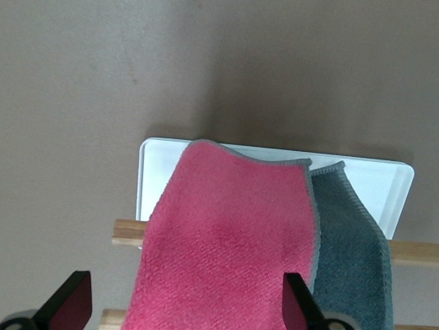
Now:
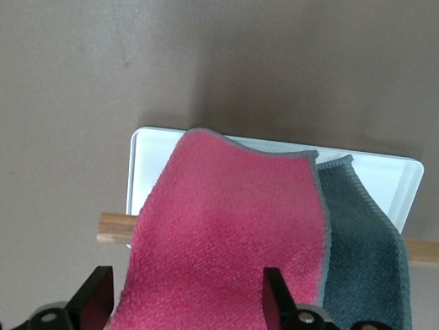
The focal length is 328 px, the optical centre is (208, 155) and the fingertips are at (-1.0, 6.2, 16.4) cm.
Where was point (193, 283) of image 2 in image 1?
[197, 281]
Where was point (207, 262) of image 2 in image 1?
[209, 262]
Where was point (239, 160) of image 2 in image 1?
[239, 169]
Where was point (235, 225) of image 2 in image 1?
[234, 229]
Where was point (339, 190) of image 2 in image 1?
[331, 194]
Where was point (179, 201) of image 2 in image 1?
[184, 208]
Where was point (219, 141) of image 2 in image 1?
[220, 151]
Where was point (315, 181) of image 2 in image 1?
[308, 188]
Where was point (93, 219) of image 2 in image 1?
[105, 223]
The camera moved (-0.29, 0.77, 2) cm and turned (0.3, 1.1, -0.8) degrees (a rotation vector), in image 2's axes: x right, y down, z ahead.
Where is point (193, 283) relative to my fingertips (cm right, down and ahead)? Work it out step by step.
In image 1: (197, 281)
Lens distortion: small
Corrected for the turn = (197, 281) rotated by (-0.3, -1.1, 0.8) degrees = (189, 283)
Shift in x = 189 - 193 = -4 px, too small to triangulate
Estimated depth ≈ 15.1 cm
Right of the camera = (x - centre x) × depth / focal length = (193 - 208) × 15.1 / 328 = -0.7 cm
Down from the camera = (y - centre y) × depth / focal length = (283 - 155) × 15.1 / 328 = 5.9 cm
From the fingertips = (right, down, depth) - fingertips = (-0.7, 5.9, 15.1) - (-1.0, 6.2, 16.4) = (0.3, -0.3, -1.3) cm
If I closed now, would that point be between the fingertips? yes
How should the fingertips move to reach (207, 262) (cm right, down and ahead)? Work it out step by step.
In image 1: (209, 262)
Lens distortion: small
Corrected for the turn = (209, 262) rotated by (-0.3, -1.1, 0.8) degrees = (201, 264)
Shift in x = 201 - 207 = -6 px, too small to triangulate
Estimated depth ≈ 15.6 cm
Right of the camera = (x - centre x) × depth / focal length = (207 - 208) × 15.6 / 328 = 0.0 cm
Down from the camera = (y - centre y) × depth / focal length = (262 - 155) × 15.6 / 328 = 5.1 cm
From the fingertips = (right, down, depth) - fingertips = (0.0, 5.1, 15.6) - (-1.0, 6.2, 16.4) = (1.0, -1.1, -0.8) cm
If I closed now, would that point be between the fingertips? maybe
